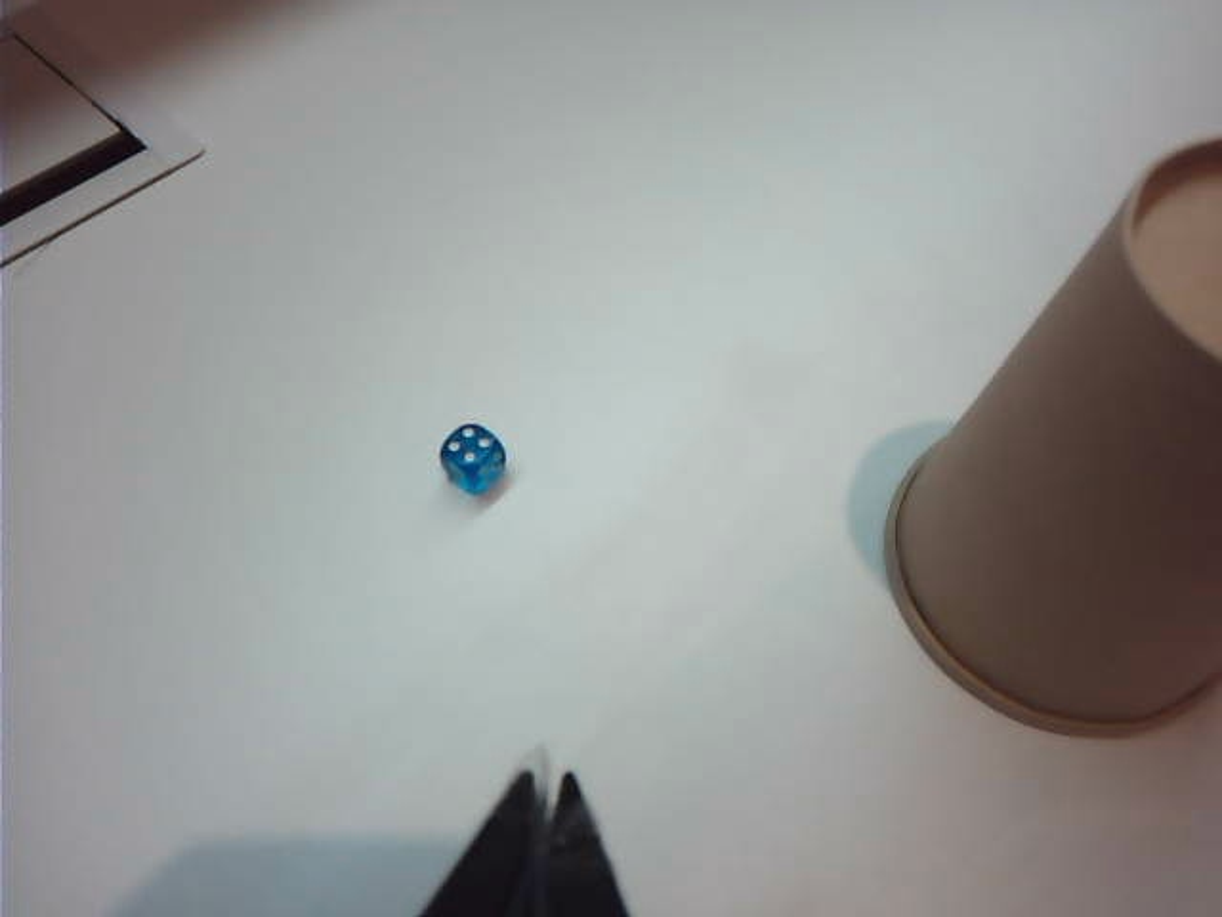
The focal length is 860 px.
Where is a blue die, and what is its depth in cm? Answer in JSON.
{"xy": [472, 453], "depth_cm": 20.0}
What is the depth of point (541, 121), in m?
0.283
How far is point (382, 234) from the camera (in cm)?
25.6
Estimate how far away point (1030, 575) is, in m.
0.154
